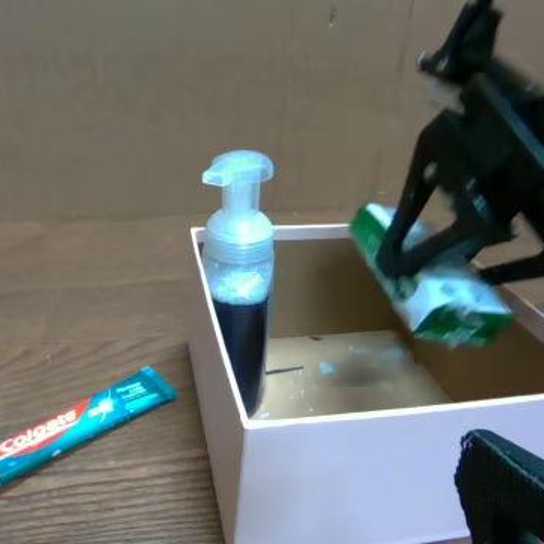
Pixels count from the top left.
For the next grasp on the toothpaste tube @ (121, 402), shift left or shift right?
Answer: left
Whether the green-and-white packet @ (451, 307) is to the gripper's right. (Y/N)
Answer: Y
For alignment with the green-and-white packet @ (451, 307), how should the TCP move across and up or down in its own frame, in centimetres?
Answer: right 11.3 cm, then down 4.8 cm
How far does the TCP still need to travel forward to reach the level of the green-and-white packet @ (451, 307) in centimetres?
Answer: 13.7 cm
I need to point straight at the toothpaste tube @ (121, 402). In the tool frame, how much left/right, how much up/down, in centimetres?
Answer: left 6.5 cm, then down 14.4 cm
